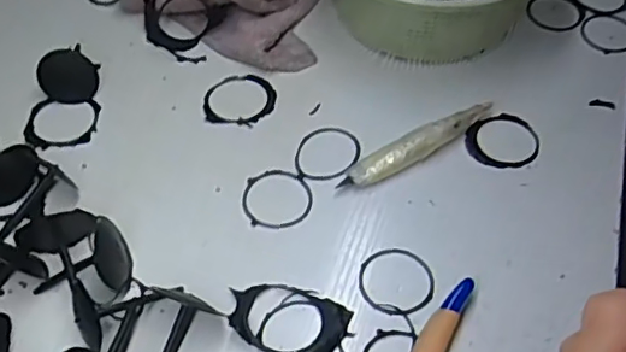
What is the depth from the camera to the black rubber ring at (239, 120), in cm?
47.9
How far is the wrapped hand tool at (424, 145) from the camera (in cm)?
45.1
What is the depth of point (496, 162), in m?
0.459
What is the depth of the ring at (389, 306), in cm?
39.6
